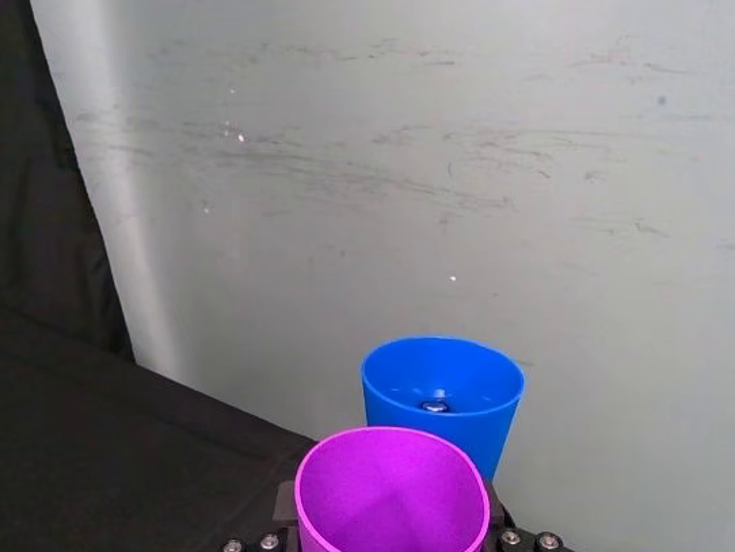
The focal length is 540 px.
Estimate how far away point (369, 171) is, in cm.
65.2
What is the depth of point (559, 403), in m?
0.64
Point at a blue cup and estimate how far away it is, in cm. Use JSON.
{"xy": [450, 387], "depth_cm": 23.7}
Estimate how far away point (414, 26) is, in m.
0.56
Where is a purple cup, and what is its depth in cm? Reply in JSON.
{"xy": [391, 498], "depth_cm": 15.6}
